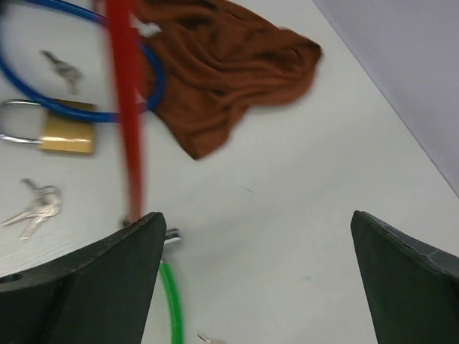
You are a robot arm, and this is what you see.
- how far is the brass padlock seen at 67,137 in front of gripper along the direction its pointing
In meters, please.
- Approximately 0.181 meters.
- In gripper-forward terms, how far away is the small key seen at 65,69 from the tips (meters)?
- Approximately 0.278 meters.
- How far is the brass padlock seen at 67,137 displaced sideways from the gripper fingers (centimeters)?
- 21.2 centimeters to the left.
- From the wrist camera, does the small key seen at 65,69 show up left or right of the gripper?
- Left.
